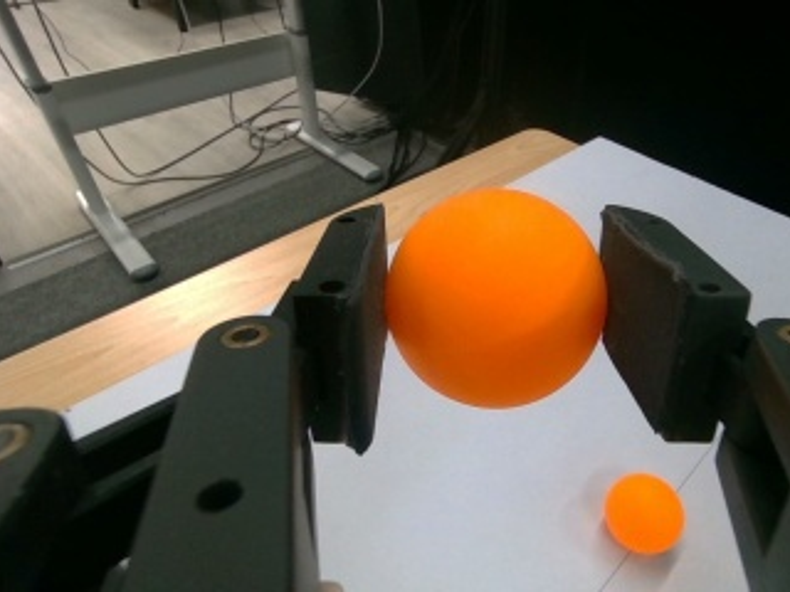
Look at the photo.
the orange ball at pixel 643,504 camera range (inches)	10.7
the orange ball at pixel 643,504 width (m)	0.038
